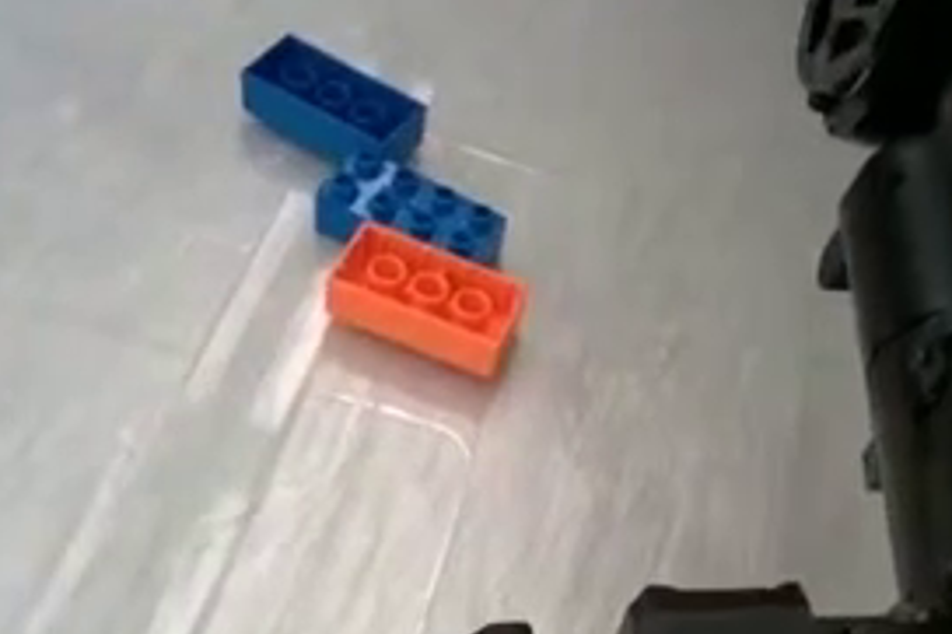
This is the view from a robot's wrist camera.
**If objects were handed over in order from the top of the image to the bottom, which of the orange block located at (411, 295) or the blue block located at (327, 106) would be handed over last?**
the orange block

**Which direction, left or right, would you tug the blue block located at (327, 106) to get it farther from the middle of the image?**
left

